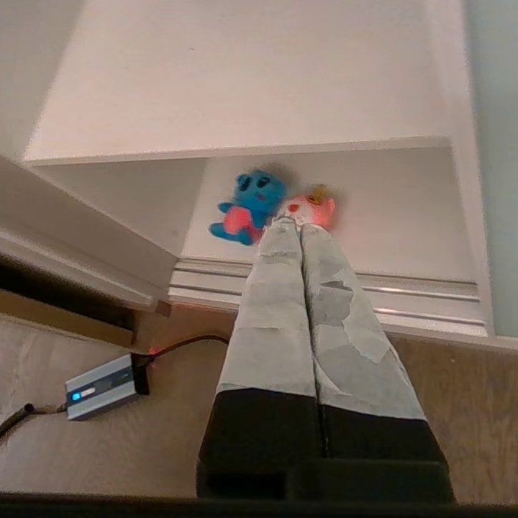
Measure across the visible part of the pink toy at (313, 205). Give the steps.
Real span ≈ 10.3 cm
Endpoints: (284, 203), (334, 207)
Apparent span = √((334 − 284)² + (207 − 203)²) = 50 px
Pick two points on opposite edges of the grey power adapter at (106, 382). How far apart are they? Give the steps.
Real span ≈ 11.2 cm
Endpoints: (100, 366), (117, 406)
Apparent span = √((117 − 100)² + (406 − 366)²) = 43 px
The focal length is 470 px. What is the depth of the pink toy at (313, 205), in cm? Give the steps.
Distance from the camera = focal length × real span / apparent span = 470 × 10.3 / 50 = 96.8 cm
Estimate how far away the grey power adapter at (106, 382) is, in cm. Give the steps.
Distance from the camera = focal length × real span / apparent span = 470 × 11.2 / 43 = 122.4 cm
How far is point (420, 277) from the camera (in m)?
0.865
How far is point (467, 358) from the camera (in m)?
0.857
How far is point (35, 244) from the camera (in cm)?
82.7
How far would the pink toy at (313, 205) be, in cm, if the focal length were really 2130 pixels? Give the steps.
Distance from the camera = focal length × real span / apparent span = 2130 × 10.3 / 50 = 438.8 cm
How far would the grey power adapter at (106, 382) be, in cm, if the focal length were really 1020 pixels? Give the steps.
Distance from the camera = focal length × real span / apparent span = 1020 × 11.2 / 43 = 265.7 cm
